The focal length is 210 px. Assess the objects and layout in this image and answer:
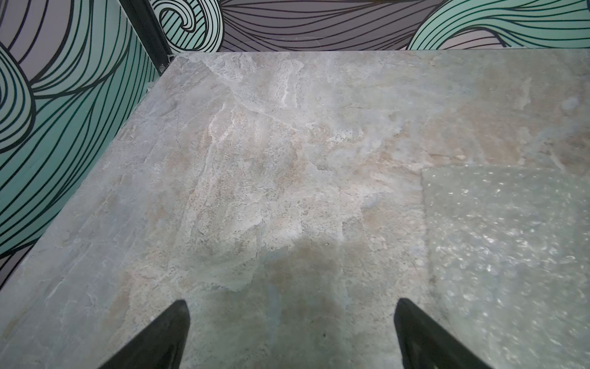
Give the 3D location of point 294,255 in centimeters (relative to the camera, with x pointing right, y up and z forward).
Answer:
(0.2, -5.1, 16.1)

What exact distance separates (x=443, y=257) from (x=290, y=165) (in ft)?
0.474

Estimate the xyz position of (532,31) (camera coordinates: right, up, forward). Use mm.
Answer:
(371, 223, 318)

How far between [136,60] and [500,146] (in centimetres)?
51.4

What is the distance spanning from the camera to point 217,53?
0.343m

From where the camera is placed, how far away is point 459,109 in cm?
23.9

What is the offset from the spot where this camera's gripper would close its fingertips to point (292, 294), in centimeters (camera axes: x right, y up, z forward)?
(0.0, -2.2, 5.2)

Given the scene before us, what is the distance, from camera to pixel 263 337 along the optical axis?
0.137m

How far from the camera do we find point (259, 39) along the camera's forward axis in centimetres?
35.6

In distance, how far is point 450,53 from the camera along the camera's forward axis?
1.010 feet

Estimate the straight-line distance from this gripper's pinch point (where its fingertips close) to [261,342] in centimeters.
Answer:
6.4

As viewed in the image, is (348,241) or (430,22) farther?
(430,22)

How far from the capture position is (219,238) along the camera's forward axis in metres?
0.175

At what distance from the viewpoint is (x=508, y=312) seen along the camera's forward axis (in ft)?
0.433

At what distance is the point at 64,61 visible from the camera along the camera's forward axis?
0.245 metres

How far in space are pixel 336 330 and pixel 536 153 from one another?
0.806ft

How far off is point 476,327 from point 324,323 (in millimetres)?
95

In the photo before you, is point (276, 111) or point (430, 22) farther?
point (430, 22)

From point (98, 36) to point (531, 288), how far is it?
519 millimetres

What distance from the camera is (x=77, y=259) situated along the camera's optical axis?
0.173m

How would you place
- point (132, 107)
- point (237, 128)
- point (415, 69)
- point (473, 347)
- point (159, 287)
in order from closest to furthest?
point (473, 347) < point (159, 287) < point (237, 128) < point (415, 69) < point (132, 107)

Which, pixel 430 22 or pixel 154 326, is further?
pixel 430 22

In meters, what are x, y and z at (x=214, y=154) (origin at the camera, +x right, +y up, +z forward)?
(-0.086, 0.033, 0.228)

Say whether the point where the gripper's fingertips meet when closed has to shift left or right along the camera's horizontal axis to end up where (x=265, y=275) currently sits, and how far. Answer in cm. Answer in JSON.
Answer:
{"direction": "left", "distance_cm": 2.0}

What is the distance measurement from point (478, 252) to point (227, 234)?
0.638 feet

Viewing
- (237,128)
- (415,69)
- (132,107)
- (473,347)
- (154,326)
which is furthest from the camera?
(132,107)

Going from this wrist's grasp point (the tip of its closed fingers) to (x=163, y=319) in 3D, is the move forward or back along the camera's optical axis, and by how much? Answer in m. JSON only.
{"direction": "back", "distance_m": 0.018}
